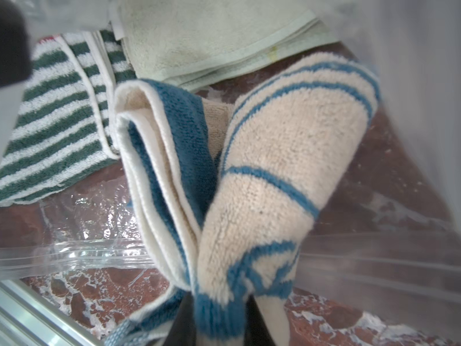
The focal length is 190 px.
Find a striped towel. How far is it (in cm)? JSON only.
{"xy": [51, 134], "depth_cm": 18.6}
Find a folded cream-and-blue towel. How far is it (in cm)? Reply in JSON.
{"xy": [264, 179], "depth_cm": 6.8}
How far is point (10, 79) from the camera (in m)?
0.063
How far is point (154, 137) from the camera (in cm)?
7.9
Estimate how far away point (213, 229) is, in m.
0.071
